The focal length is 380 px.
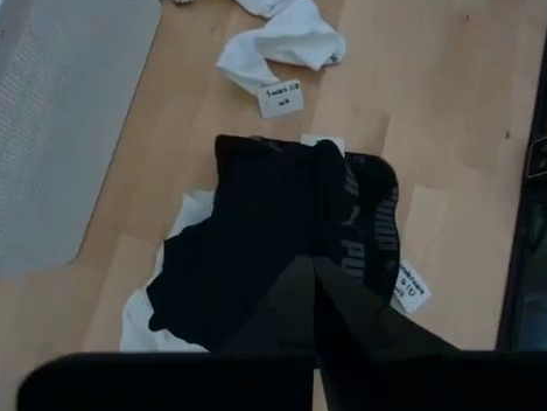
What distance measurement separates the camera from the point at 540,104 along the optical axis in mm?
433

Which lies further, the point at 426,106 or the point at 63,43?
the point at 426,106

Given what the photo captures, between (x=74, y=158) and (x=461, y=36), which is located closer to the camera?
(x=74, y=158)

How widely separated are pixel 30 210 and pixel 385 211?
322 millimetres

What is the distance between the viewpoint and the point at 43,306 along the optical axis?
1.302ft

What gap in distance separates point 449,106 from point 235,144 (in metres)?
0.25

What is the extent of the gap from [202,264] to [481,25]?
0.43 m

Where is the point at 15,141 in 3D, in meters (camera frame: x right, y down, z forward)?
(-0.183, -0.045, 0.269)

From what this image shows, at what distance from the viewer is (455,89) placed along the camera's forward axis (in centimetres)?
43.9

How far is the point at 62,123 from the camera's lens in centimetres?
31.6

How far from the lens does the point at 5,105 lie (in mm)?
250

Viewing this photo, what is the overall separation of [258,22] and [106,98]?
20.2 cm

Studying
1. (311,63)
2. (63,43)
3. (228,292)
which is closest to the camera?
(63,43)

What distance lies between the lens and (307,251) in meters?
0.35

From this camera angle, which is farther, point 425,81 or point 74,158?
point 425,81

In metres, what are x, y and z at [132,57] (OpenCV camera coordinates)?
(-0.150, -0.157, 0.404)

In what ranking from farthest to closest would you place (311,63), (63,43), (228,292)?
1. (311,63)
2. (228,292)
3. (63,43)

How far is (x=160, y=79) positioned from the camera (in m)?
0.44

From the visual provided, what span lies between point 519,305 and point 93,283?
45.0 cm

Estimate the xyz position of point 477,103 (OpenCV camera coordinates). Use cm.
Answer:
(23.8, -11.9, 43.5)

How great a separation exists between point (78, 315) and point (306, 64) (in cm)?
36.8

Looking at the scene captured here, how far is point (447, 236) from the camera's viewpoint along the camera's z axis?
0.41 metres

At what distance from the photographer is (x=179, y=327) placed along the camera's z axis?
0.34 metres
